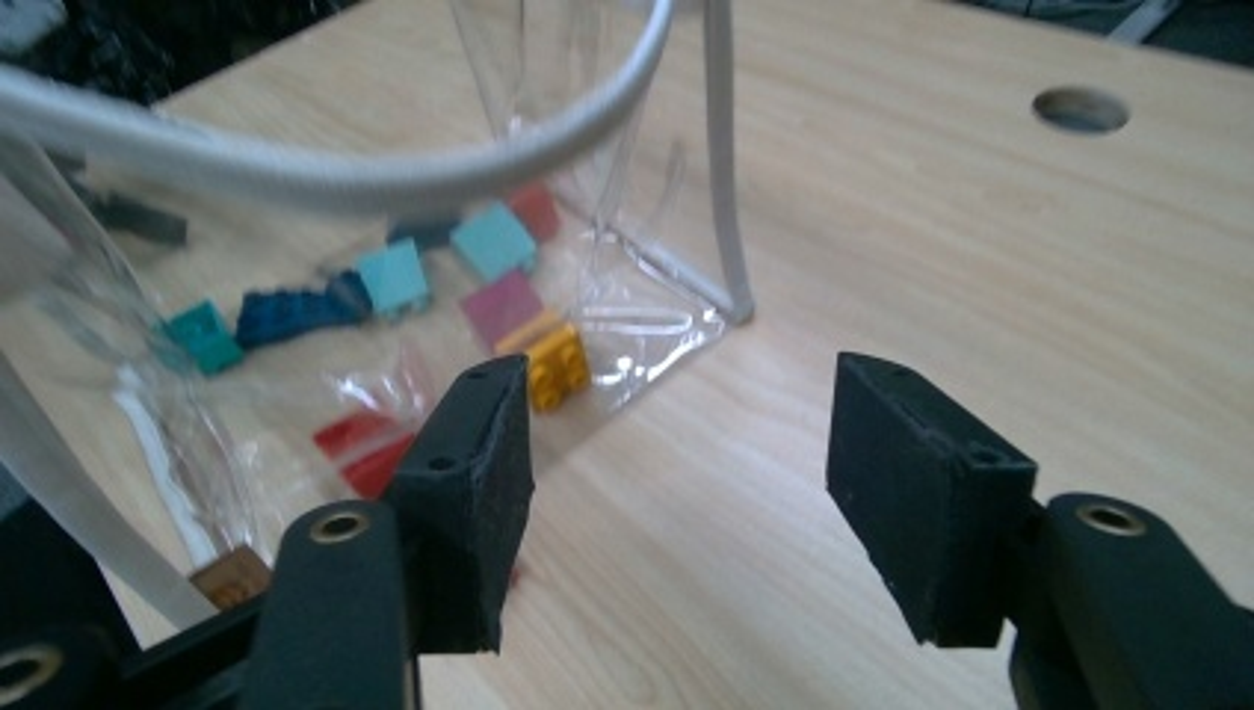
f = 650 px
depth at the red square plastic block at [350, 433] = 26.4cm
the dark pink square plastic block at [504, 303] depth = 28.6cm
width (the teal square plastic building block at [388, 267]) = 2.9cm
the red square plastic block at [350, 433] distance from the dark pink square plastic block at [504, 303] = 8.4cm
